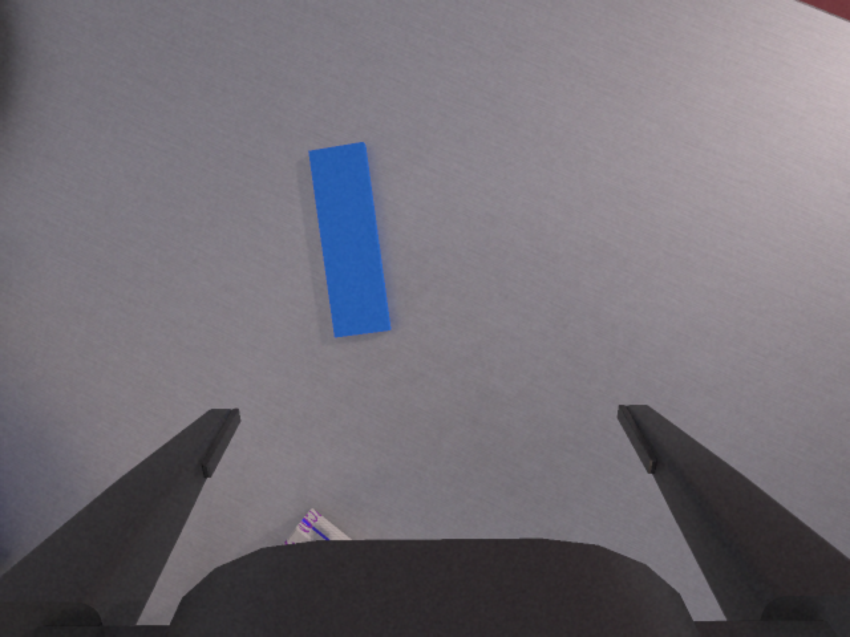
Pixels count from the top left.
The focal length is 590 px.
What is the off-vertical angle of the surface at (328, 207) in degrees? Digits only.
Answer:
90
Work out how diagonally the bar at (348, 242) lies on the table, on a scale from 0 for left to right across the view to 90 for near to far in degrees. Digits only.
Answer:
82
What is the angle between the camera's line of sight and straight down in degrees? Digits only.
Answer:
6
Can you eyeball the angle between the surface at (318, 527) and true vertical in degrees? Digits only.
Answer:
0
